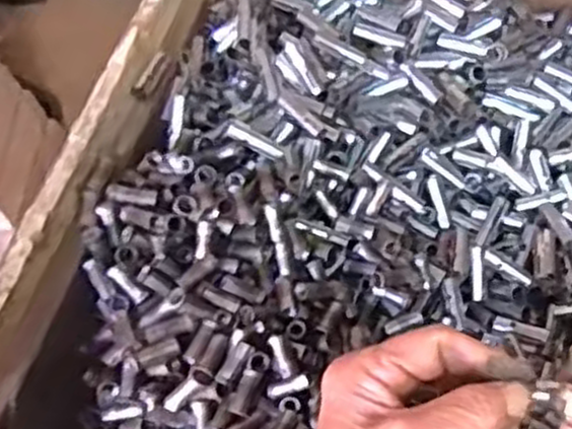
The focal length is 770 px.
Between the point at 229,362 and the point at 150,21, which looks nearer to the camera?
the point at 229,362

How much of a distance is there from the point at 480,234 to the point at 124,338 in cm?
23.0

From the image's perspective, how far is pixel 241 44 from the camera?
58.5 cm

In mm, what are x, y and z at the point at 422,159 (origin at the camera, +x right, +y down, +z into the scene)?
(95, -39, 538)

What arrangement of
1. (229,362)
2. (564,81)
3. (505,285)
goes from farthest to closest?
1. (564,81)
2. (505,285)
3. (229,362)

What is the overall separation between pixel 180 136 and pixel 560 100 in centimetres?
27.0

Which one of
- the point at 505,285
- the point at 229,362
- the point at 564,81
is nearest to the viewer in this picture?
the point at 229,362

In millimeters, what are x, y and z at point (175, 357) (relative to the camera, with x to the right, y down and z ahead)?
(-57, 82, 468)

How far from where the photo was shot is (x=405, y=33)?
0.572 meters

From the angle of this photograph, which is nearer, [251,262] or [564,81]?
[251,262]

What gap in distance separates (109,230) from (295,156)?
0.120m

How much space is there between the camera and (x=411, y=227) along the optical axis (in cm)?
52.6

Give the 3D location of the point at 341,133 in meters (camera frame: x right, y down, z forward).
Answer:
(0.040, -0.055, 0.544)

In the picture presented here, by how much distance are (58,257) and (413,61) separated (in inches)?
10.34

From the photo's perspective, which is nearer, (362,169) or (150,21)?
(362,169)

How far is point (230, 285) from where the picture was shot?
48.0 centimetres

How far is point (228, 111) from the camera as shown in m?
0.549

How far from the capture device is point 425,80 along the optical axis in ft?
1.811

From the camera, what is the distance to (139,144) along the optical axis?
1.796ft

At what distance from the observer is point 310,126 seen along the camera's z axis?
1.741 ft

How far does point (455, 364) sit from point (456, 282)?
0.197 m

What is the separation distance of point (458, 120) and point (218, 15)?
19.3 cm

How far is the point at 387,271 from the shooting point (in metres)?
0.497
